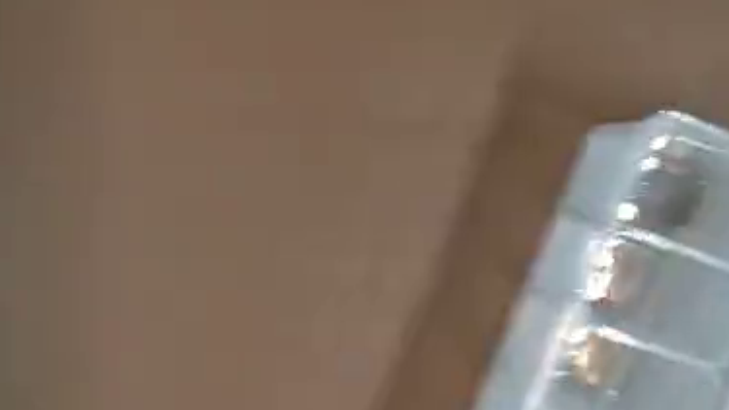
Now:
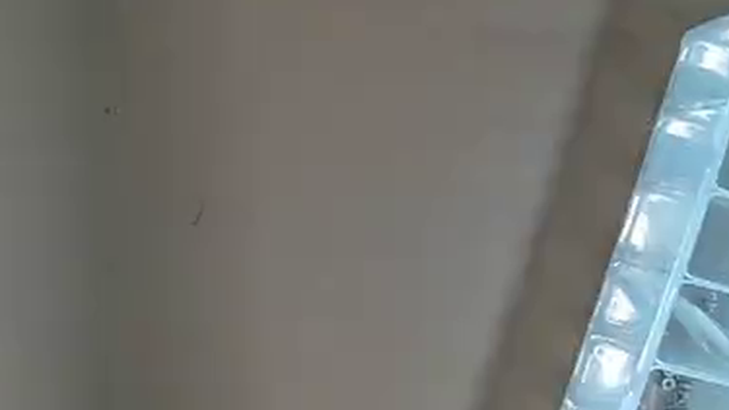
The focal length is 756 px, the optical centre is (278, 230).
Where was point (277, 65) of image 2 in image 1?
[143, 129]
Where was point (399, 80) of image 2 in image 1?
[275, 156]
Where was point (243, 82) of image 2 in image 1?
[107, 145]
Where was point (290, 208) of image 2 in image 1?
[150, 283]
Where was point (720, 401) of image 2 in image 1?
out of view
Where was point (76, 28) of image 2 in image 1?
out of view
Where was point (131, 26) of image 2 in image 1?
out of view
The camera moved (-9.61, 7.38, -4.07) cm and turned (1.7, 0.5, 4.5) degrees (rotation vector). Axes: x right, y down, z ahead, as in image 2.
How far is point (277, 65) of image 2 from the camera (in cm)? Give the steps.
Match in image 1: (143, 129)
Lens distortion: small
Corrected for the turn = (143, 129) rotated by (-1.7, -0.5, -4.5) degrees = (130, 163)
Disparity in x = 130 - 277 = -147 px
Pixels from centre = 130 - 278 = -148 px
Depth = (focal length * move right - pixels from centre * move ahead) / disparity = (756 * (-9.61) - (-148) * (-4.07)) / (-147) = (-7265.16 - 602.36) / (-147) = -7867.52 / (-147) = 53.5 cm
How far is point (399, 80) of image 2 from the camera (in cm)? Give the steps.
Match in image 1: (275, 156)
Lens distortion: small
Corrected for the turn = (275, 156) rotated by (-1.7, -0.5, -4.5) degrees = (264, 179)
Disparity in x = 264 - 399 = -135 px
Pixels from centre = 264 - 278 = -14 px
Depth = (focal length * move right - pixels from centre * move ahead) / disparity = (756 * (-9.61) - (-14) * (-4.07)) / (-135) = (-7265.16 - 56.98) / (-135) = -7322.14 / (-135) = 54.2 cm
